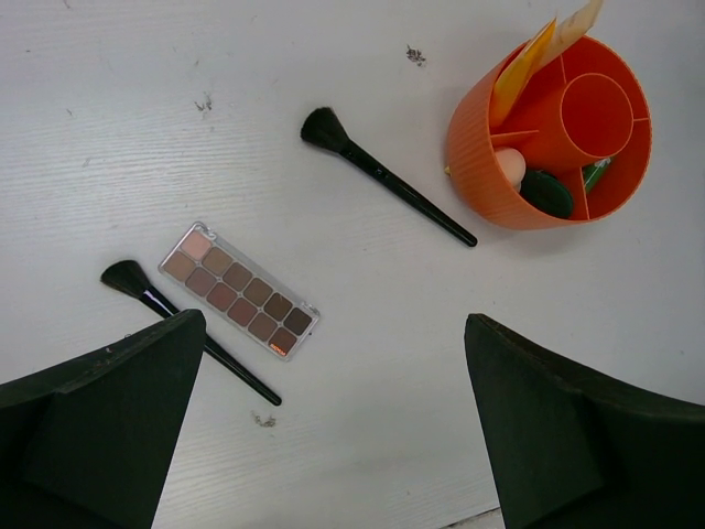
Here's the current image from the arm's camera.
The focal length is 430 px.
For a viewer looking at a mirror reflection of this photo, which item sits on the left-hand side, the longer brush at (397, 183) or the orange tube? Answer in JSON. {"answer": "the orange tube"}
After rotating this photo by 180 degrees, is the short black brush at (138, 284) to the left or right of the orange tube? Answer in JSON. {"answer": "right"}
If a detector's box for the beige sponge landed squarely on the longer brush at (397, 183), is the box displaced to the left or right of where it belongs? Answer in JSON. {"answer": "left"}
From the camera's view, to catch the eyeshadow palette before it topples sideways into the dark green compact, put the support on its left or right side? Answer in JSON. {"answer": "right"}
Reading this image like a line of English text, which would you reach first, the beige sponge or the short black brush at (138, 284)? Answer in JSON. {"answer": "the short black brush"}
